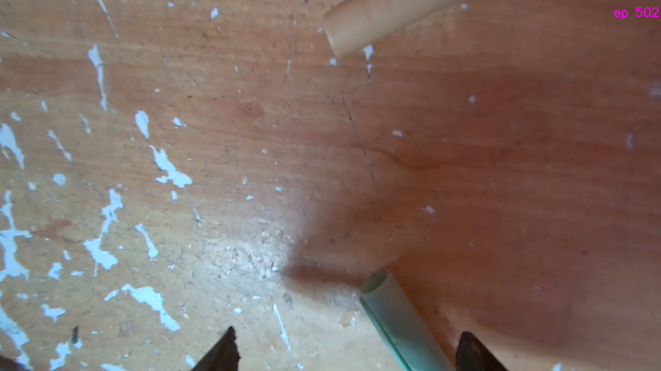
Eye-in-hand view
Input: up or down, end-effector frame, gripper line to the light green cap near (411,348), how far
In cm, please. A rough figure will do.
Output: Down 1 cm
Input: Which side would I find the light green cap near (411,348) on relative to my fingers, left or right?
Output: Right
